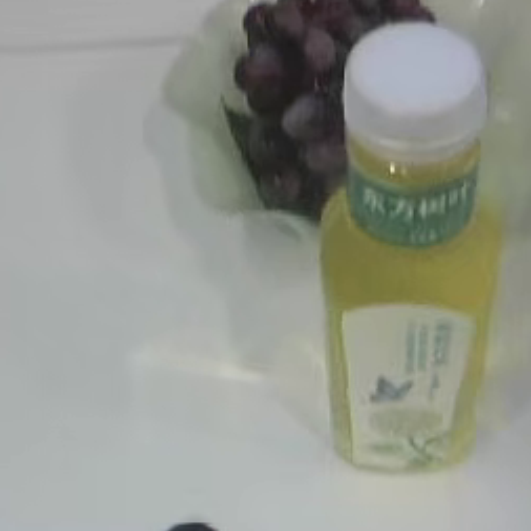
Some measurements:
Is the bottle narrow enough for the robot's fingers, which open to 4 cm?
[A] Yes
[B] No
[B]
choose left or right: which way must the bottle move to be horizontally centred in the image?
[A] left
[B] right
[A]
